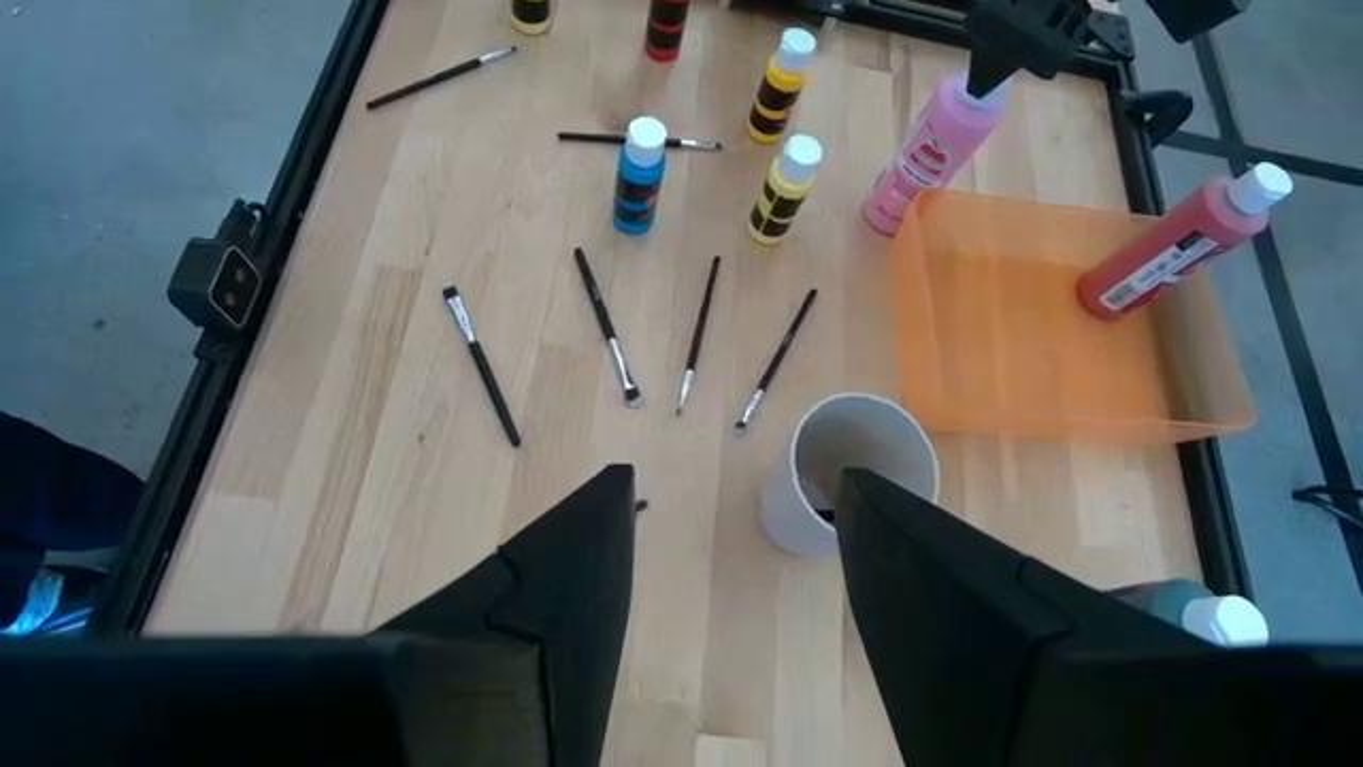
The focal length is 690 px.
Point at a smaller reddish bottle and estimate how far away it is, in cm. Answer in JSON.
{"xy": [1219, 216], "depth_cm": 48.5}
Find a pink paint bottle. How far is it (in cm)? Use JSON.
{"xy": [959, 120], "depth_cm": 48.4}
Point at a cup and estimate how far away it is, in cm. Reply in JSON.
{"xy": [859, 433], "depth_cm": 42.1}
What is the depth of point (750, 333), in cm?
54.1
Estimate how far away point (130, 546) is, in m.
0.414
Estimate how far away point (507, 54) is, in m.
0.609
